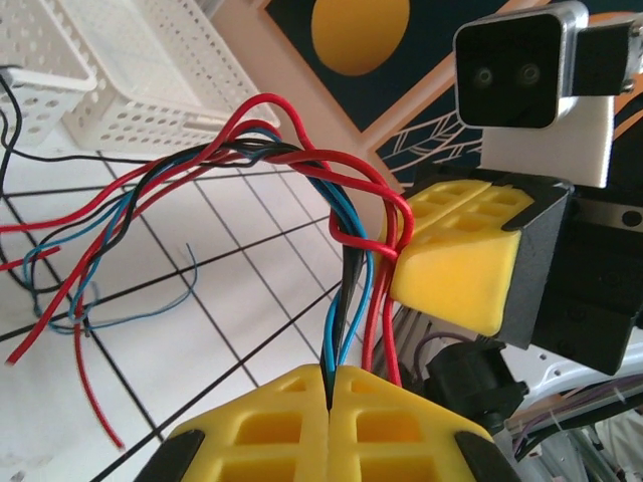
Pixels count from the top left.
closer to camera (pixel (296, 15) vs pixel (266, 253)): Pixel (266, 253).
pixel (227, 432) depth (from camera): 6.4 centimeters.
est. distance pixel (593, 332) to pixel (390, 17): 67.7 centimeters.
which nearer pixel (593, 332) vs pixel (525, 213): Pixel (525, 213).
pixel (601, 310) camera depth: 14.4 centimeters.
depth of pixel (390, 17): 67.6 centimeters.
